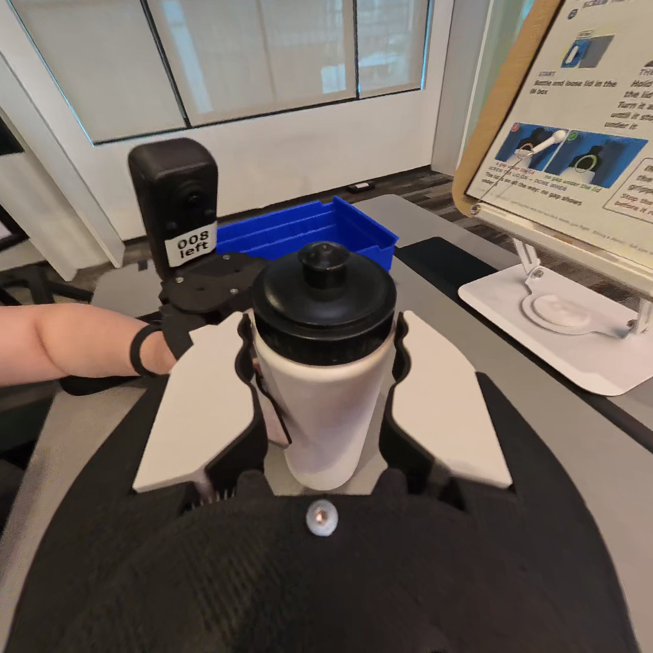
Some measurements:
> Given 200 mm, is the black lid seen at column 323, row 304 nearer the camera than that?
Yes
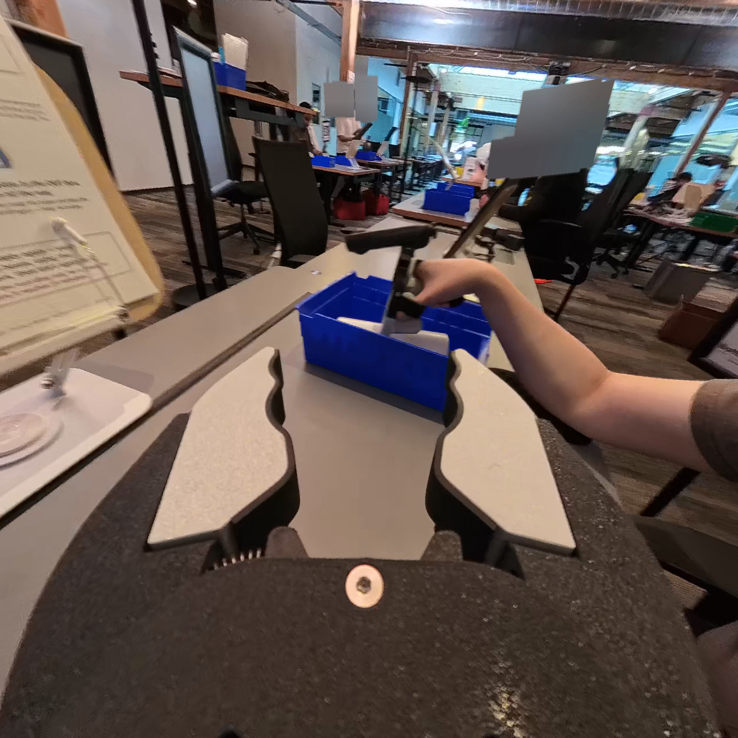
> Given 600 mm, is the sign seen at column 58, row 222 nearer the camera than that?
Yes
